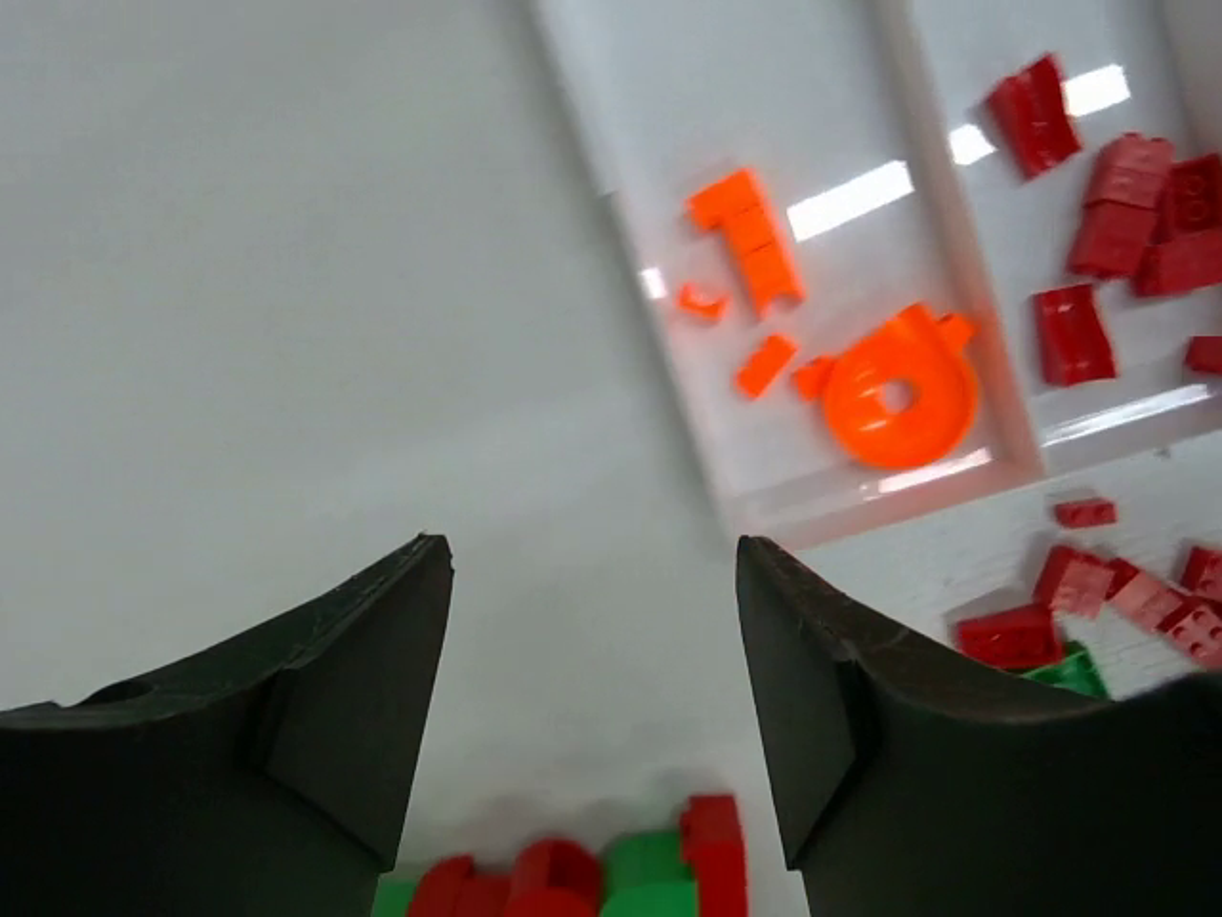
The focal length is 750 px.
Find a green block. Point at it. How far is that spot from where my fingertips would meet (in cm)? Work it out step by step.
Where the fingertips would meet: at (587, 550), depth ≈ 14.9 cm
Green block: at (634, 860), depth ≈ 29.3 cm
Forward = object depth − fingertip depth = 29.3 − 14.9 = 14.4 cm
Right of the fingertips ≈ 1.3 cm
Down from the fingertips ≈ 13.8 cm
Distance = √(forward² + right² + down²) = √(14.4² + 1.3² + 13.8²) = 20.0 cm
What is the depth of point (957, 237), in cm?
25.8
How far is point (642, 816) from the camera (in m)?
0.313
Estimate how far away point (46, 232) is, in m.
0.320
